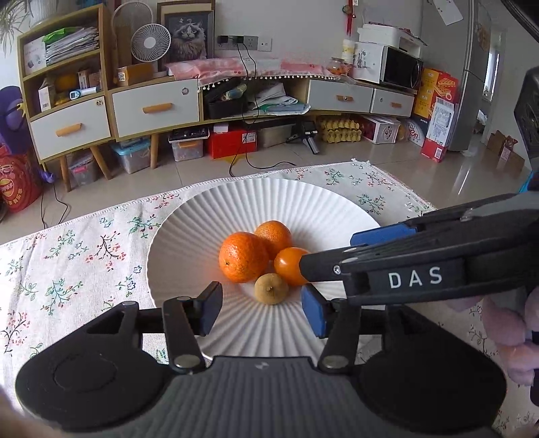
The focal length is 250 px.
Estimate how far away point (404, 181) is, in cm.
116.0
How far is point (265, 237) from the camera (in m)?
0.218
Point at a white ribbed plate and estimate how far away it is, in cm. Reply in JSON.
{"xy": [322, 219], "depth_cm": 25.6}
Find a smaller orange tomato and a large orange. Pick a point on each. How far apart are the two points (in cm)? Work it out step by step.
Smaller orange tomato: at (287, 260), depth ≈ 20.0 cm
Large orange: at (244, 259), depth ≈ 19.3 cm
Gap across the image ≈ 3.4 cm
Depth gap = 20.0 - 19.3 = 0.7 cm
Straight-line distance = √(gap across the image² + depth gap²) = √(3.4² + 0.7²) = 3.5 cm
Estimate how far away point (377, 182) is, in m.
0.371
